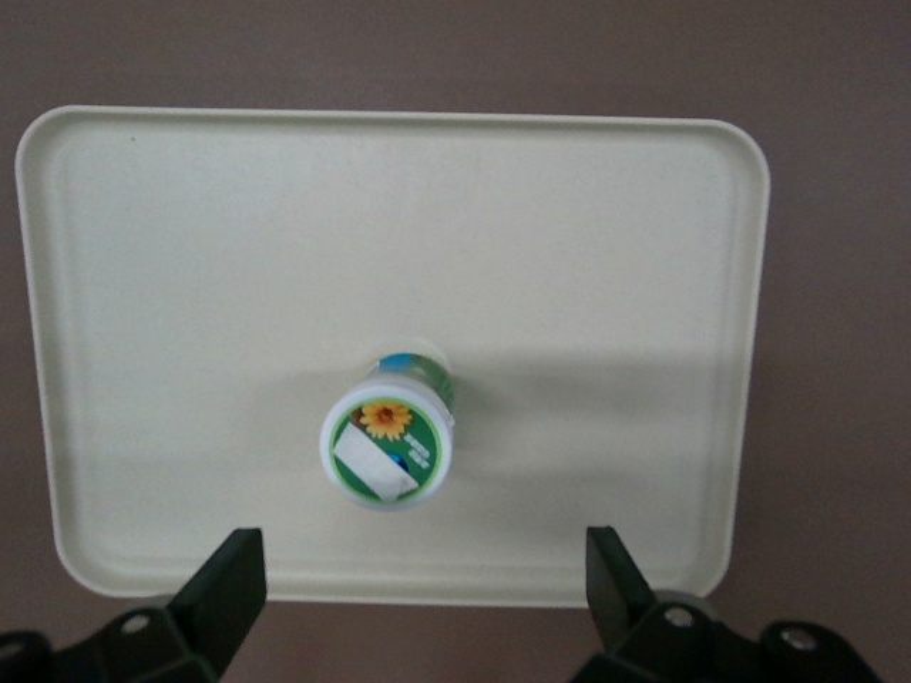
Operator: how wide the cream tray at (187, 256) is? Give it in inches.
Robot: Looks like 10.9 inches.
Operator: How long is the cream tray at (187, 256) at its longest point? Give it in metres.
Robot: Best guess, 0.391 metres.
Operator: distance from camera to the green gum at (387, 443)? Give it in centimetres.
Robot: Roughly 22.0 centimetres from the viewpoint.
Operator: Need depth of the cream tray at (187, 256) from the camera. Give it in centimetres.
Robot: I'd estimate 29.4 centimetres.
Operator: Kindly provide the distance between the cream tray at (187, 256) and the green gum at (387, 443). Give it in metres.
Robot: Around 0.164 metres, point to point.
